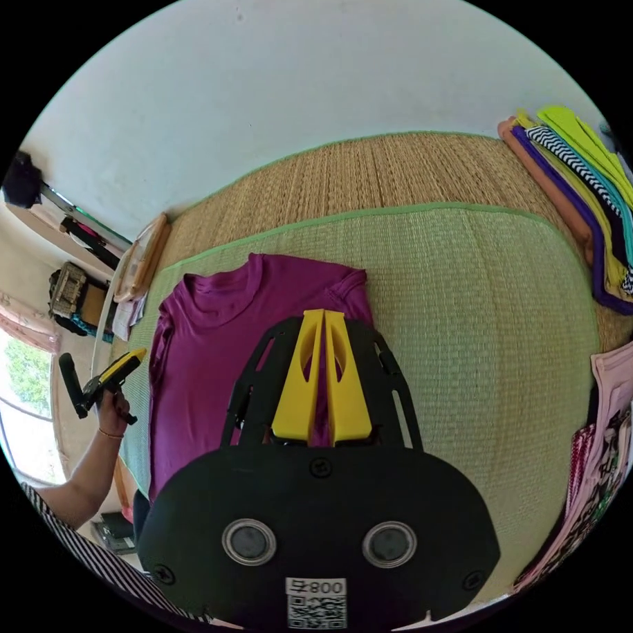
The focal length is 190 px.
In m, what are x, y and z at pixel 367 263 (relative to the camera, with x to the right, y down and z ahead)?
(0.061, -0.064, 0.225)

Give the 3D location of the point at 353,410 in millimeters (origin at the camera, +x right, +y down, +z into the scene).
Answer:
(13, 34, 65)

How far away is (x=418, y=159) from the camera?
0.787ft

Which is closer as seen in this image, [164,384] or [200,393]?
[200,393]

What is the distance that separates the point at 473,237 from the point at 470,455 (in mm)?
240

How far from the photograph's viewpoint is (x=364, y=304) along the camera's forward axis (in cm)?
20.4

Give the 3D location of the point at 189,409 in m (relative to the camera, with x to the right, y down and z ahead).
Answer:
(-0.221, 0.160, 0.271)

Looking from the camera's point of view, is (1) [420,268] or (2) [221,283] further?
(2) [221,283]

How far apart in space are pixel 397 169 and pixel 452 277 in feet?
0.70

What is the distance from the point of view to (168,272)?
440 millimetres

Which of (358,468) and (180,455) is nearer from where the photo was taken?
(358,468)

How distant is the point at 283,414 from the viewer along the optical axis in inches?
2.51

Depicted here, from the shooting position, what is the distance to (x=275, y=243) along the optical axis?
0.964 feet

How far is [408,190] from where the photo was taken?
0.23 m

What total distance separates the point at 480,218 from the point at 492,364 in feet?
0.60

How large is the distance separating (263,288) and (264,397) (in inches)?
8.71

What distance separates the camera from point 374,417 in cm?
6.2

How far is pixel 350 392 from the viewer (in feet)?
0.23

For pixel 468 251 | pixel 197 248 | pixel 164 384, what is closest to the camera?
pixel 468 251

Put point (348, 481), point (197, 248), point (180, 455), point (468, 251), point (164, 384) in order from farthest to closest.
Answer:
point (197, 248) → point (164, 384) → point (180, 455) → point (468, 251) → point (348, 481)

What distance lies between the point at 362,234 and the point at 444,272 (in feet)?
0.38

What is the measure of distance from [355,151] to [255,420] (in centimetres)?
43.8

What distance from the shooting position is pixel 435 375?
16.1cm
